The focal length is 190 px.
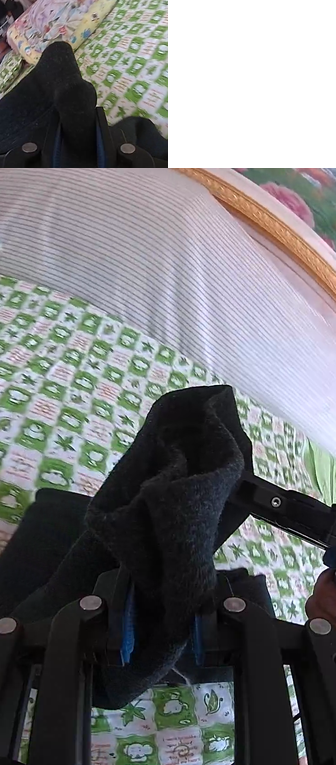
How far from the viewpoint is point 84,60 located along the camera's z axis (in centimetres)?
51.4

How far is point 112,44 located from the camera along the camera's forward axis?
47.1 cm

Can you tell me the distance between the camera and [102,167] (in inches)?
3.28

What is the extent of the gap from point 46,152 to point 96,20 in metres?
0.54

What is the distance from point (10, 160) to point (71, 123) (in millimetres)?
44

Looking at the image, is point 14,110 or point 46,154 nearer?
point 46,154

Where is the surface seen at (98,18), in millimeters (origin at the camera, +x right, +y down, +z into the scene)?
(47, -203, 568)

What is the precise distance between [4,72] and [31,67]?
138mm

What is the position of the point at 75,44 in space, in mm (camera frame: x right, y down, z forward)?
(-26, -120, 565)

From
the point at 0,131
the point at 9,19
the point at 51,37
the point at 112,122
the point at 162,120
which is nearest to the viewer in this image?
the point at 0,131

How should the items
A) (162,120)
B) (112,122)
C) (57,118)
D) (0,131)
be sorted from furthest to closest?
1. (112,122)
2. (162,120)
3. (0,131)
4. (57,118)

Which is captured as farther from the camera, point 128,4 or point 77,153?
point 128,4

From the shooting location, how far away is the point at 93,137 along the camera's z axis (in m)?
0.11

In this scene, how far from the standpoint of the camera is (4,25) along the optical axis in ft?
8.53

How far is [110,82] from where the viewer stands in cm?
39.0

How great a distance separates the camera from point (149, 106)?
29.4 cm

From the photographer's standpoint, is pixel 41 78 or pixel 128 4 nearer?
pixel 41 78

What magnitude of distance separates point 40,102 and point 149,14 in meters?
0.42

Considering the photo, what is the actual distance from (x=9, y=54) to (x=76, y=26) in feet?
1.57

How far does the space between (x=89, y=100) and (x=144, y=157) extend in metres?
0.05

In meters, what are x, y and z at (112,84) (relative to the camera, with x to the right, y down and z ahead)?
(0.058, 0.001, 0.388)

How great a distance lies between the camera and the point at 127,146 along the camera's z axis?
8.7 cm

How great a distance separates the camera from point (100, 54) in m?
0.48
